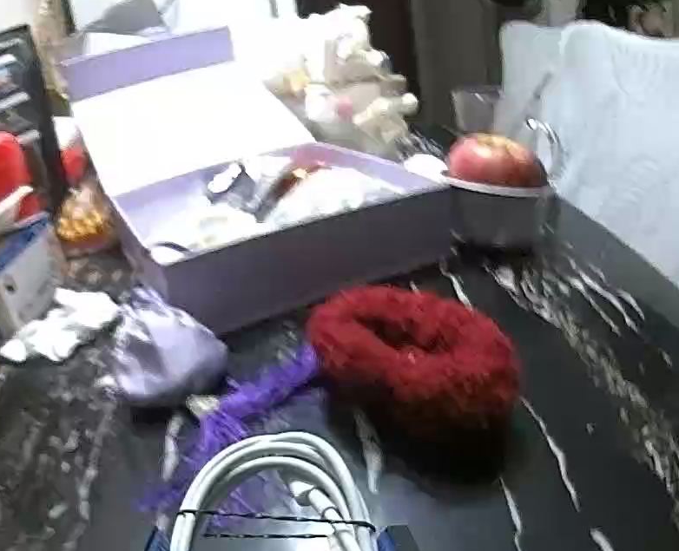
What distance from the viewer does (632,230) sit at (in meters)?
0.554

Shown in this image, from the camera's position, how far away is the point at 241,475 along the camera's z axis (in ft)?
0.414

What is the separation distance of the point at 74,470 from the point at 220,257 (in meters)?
0.152

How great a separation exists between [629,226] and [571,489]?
0.458 metres

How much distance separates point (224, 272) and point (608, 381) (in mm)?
233

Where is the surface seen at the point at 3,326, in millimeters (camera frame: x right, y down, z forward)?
(-251, 28, 346)

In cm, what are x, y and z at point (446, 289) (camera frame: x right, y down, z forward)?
(7.4, 0.8, 36.5)

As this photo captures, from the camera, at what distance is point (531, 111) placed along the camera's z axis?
46.4cm

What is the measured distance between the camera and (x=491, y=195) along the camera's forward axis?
0.374m

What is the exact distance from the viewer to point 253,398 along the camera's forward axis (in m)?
0.263

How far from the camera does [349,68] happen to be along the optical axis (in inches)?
21.58

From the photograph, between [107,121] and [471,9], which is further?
[471,9]

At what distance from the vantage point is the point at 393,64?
383.8 cm

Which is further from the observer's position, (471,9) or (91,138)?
(471,9)

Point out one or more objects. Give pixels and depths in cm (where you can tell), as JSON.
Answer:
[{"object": "purple tassel", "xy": [258, 395], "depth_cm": 26.6}, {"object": "apple", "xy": [497, 160], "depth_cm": 37.6}, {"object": "red fuzzy ring", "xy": [414, 360]}, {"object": "cluttered black marble table", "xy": [675, 412], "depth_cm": 23.4}, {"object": "lilac drawstring pouch", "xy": [167, 356], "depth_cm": 26.8}]

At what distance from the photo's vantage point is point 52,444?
9.83 inches

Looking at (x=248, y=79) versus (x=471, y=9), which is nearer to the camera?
(x=248, y=79)

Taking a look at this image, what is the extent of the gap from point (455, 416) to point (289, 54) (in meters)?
0.569
